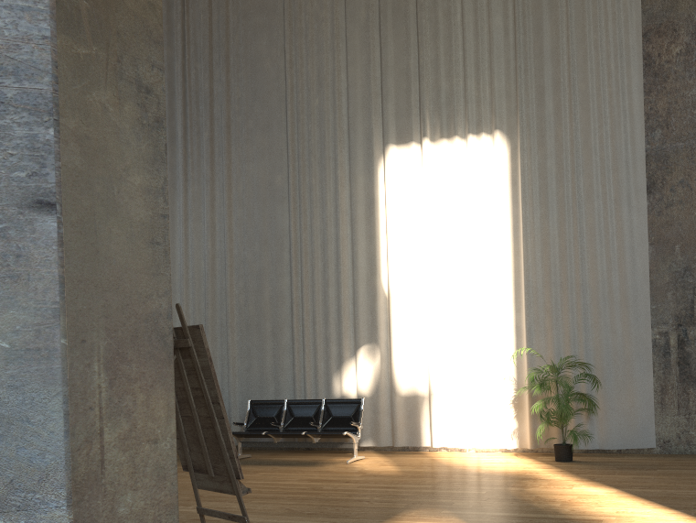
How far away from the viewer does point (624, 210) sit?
34.4 ft

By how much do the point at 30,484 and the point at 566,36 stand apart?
10098mm

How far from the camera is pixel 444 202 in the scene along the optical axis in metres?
11.5

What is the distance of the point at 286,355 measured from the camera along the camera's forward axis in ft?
40.3

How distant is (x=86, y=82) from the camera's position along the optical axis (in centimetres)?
403

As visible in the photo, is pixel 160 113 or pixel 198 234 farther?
pixel 198 234

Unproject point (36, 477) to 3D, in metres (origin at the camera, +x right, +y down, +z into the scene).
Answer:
(-0.99, 0.69, 2.54)

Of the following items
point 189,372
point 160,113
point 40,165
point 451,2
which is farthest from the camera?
point 451,2

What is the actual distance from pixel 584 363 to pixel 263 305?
5092mm

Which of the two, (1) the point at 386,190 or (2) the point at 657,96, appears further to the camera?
(1) the point at 386,190

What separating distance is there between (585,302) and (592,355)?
0.71 m

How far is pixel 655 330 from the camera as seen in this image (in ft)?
33.8

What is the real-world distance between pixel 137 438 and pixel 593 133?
8364 mm

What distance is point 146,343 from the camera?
4.23 meters

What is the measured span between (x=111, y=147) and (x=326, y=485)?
17.2 feet

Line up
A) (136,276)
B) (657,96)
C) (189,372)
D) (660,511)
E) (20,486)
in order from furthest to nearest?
(657,96) → (660,511) → (189,372) → (136,276) → (20,486)

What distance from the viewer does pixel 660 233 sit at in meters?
10.4

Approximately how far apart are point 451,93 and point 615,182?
2.64 metres

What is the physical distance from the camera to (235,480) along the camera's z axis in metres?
4.73

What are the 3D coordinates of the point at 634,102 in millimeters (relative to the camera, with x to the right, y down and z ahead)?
(3715, -2046, 10630)

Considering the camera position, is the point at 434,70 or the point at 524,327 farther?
the point at 434,70

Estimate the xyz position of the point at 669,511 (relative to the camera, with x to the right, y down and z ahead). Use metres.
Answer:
(2.63, 2.03, 6.25)

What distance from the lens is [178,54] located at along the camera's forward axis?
1355 centimetres
